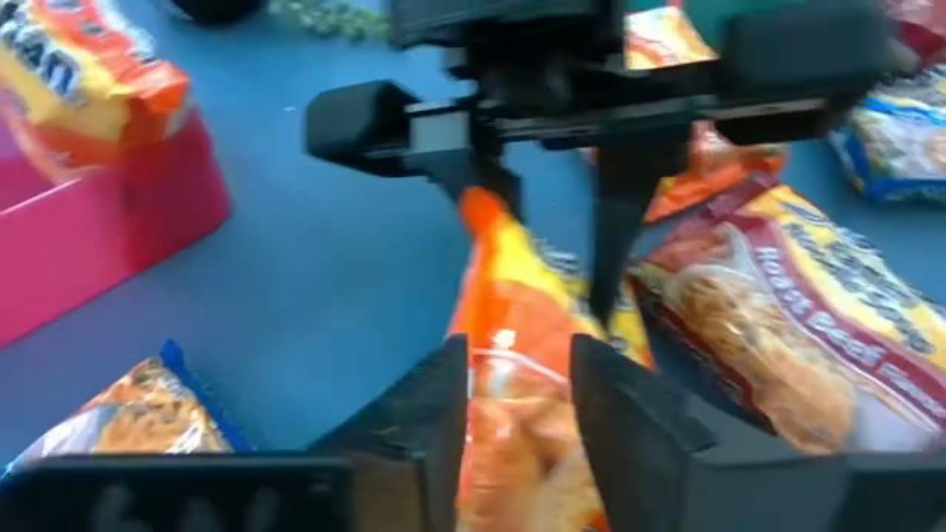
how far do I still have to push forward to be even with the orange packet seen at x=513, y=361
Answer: 11 millimetres.
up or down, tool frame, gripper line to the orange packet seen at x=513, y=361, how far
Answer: Move 9 millimetres down.
